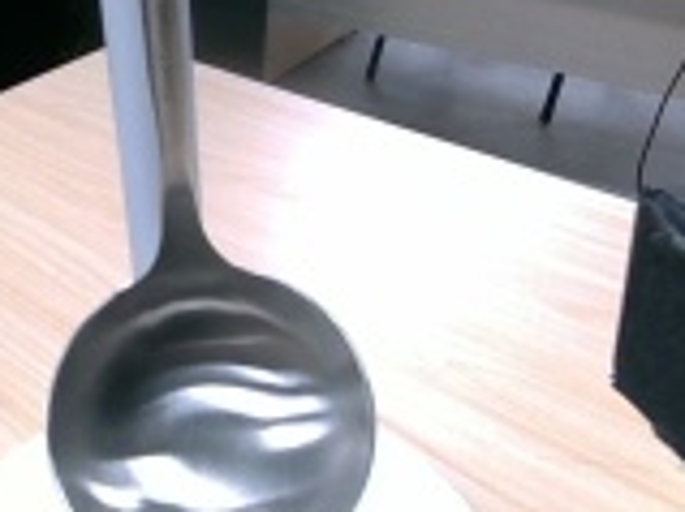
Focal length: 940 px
Compute the depth of the surface at column 140, row 268 in camera coordinates. Reply in plain English. Answer: Its depth is about 22.4 centimeters.
Can you tell how far the bowl at column 208, row 441 is from the camera? Reply in plain English. Answer: Approximately 19.7 centimeters.
At what distance from the camera does the surface at column 570, row 471 appear? Reply in plain English. Answer: 39.3 centimeters or so.
Is the surface at column 15, row 342 or the surface at column 320, row 49 the nearer one? Reply in plain English. Answer: The surface at column 15, row 342 is the nearer one.
How far back from the lens is the surface at column 333, row 45? Reply in plain English. Answer: Approximately 245.9 centimeters.
Work out how far the surface at column 385, row 307 is from the camera's viewpoint. Reply in plain English. Answer: The surface at column 385, row 307 sits about 47.7 centimeters away.
